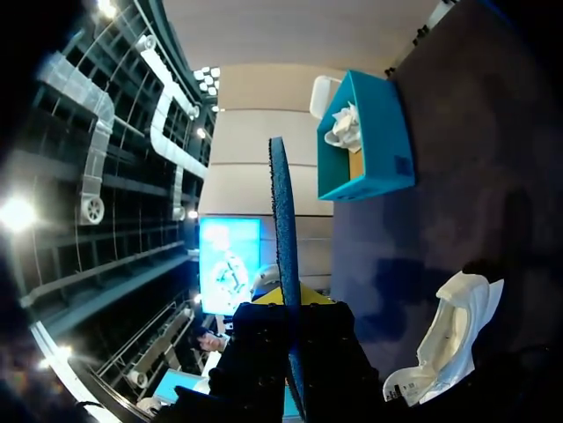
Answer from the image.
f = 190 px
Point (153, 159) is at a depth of 3.7 m.
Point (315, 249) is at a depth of 2.1 m.
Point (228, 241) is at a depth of 1.8 m.
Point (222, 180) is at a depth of 2.0 m.
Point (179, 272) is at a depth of 4.9 m.
